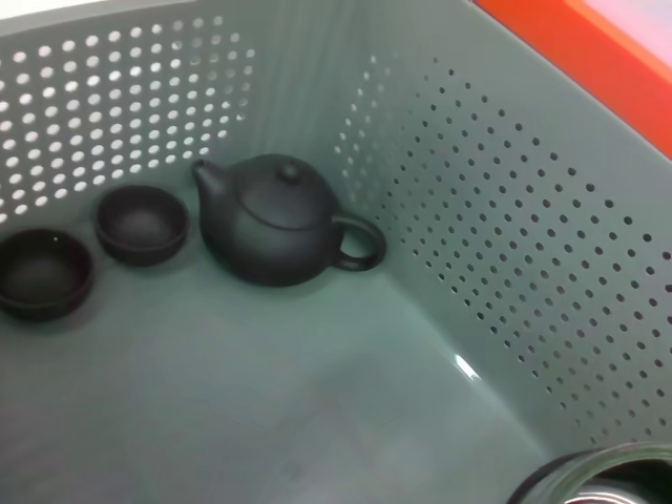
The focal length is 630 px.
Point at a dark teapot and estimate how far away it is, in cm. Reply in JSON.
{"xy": [274, 223], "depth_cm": 33.7}
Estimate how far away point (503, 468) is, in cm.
33.4
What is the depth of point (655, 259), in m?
0.259
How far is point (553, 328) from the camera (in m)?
0.312
